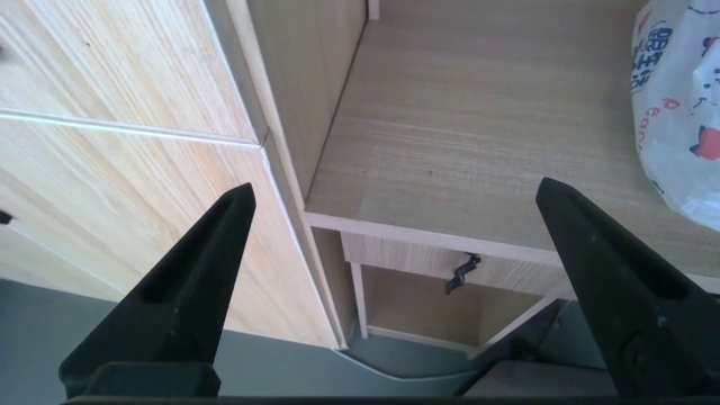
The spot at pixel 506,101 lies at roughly 41.0 cm from the camera.
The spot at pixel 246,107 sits 22.1 cm from the camera.
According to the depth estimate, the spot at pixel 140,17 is 17.8 cm from the camera.
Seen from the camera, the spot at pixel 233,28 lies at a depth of 18.9 cm.
